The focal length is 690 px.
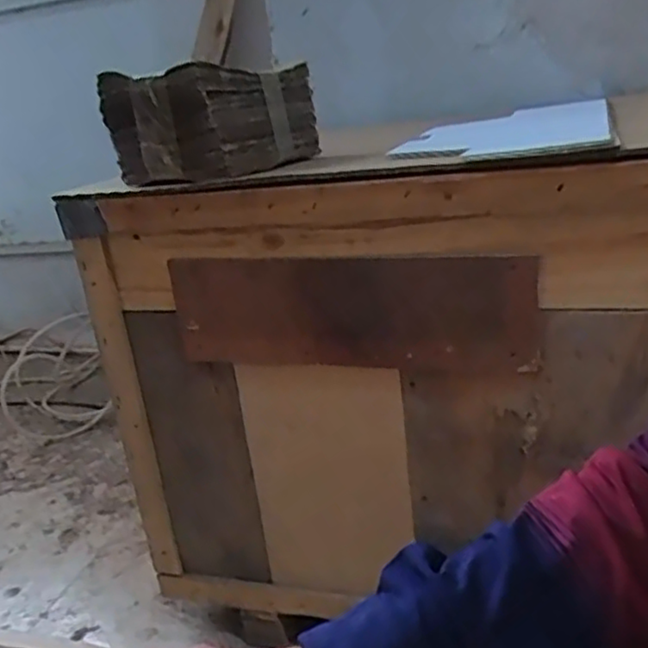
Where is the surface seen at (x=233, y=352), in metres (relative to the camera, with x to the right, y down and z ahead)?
(-0.101, 0.032, 0.761)

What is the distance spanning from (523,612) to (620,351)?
0.365 metres

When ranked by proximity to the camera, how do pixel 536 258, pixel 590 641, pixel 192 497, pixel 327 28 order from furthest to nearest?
1. pixel 327 28
2. pixel 192 497
3. pixel 536 258
4. pixel 590 641

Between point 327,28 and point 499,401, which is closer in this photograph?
point 499,401

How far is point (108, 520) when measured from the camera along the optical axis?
121.6cm

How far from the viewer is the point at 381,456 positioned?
2.554 feet

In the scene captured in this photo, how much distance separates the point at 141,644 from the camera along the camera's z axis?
95.6 centimetres

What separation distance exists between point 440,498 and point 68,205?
1.689 feet

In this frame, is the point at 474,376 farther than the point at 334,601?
No

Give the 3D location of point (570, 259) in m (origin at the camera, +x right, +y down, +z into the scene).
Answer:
(0.223, -0.058, 0.621)

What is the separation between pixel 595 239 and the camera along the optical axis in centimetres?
60.7

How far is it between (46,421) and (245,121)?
1124 mm

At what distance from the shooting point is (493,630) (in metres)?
0.342

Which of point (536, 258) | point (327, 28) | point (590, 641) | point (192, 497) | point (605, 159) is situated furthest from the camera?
point (327, 28)

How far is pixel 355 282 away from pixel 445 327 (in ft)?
0.326

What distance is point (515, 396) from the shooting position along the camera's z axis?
26.98 inches

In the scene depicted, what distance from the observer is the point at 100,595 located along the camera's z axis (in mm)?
1038

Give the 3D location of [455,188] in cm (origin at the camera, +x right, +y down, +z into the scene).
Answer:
(11.7, -12.1, 61.2)

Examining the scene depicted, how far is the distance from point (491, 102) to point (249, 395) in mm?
692

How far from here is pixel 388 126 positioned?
1.172 metres

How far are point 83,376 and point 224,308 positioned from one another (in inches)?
47.99

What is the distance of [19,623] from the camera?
3.281 ft

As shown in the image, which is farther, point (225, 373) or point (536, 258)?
point (225, 373)
